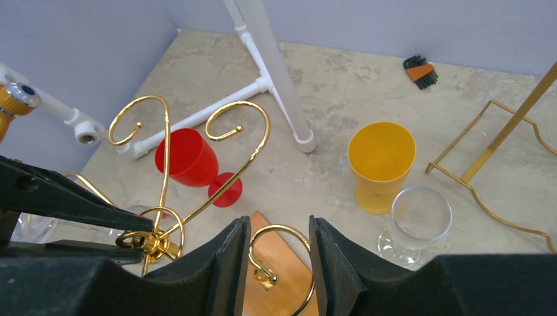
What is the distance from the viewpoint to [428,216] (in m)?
0.280

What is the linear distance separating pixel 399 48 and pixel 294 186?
1.187 ft

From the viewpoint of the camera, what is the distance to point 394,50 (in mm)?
599

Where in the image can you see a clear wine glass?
[420,214]

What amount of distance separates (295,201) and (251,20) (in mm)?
325

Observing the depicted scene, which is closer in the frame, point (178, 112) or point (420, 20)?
point (420, 20)

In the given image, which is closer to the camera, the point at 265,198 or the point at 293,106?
the point at 293,106

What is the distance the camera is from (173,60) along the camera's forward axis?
0.792 meters

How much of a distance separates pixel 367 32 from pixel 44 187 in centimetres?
60.6

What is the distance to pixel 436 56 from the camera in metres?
0.569

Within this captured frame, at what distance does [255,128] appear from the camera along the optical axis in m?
0.622

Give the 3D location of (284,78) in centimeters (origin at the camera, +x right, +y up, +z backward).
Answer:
(0.0, 11.1, -38.0)

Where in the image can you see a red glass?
[190,158]

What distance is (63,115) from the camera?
508 millimetres

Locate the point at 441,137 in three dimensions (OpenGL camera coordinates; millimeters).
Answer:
(284, 44, -510)

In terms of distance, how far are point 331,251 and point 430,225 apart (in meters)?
0.225

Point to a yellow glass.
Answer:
(381,161)

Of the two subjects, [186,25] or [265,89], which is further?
[186,25]

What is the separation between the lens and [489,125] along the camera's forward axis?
496 mm

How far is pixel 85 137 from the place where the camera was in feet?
1.746
